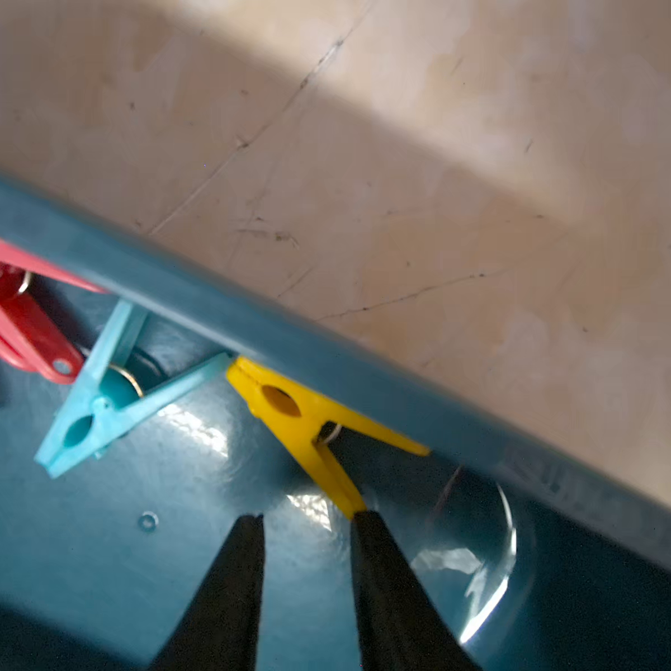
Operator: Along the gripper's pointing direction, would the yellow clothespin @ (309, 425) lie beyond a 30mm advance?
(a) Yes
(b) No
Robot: (b)
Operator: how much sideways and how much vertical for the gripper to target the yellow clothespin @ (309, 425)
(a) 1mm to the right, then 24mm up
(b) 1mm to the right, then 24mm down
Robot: (a)
